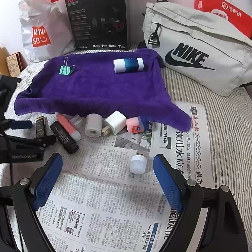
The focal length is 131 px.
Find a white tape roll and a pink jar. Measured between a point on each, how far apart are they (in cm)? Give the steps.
White tape roll: at (93, 124), depth ≈ 21.4 cm
Pink jar: at (133, 125), depth ≈ 20.3 cm
Gap in the image plane ≈ 6.3 cm
Depth gap = 21.4 − 20.3 = 1.1 cm
Total distance = √(gap in the image plane² + depth gap²) = √(6.3² + 1.1²) = 6.4 cm
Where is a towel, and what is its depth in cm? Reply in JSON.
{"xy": [96, 89], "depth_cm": 30.0}
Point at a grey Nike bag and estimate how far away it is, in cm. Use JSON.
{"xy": [201, 53], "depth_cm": 23.0}
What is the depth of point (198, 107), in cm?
22.9
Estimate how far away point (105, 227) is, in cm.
13.5
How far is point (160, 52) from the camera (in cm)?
31.2
